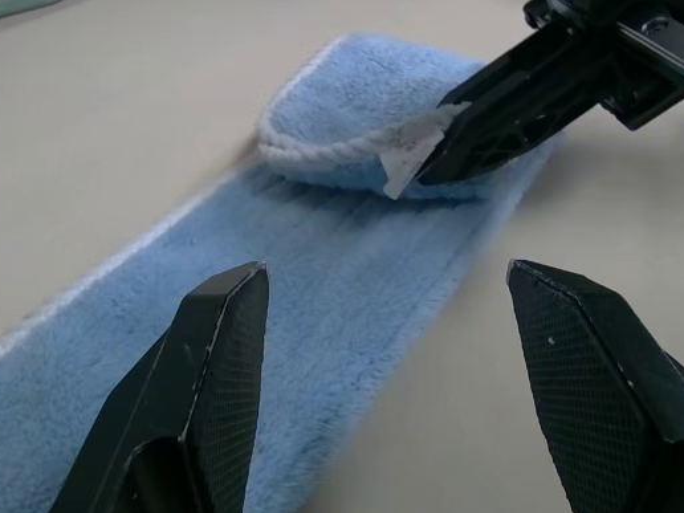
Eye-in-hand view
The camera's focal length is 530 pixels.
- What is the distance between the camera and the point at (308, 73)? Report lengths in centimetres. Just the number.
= 25.0
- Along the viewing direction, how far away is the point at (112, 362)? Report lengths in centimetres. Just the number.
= 16.1
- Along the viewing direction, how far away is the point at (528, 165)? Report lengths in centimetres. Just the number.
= 23.2
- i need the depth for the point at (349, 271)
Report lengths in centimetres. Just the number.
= 18.7
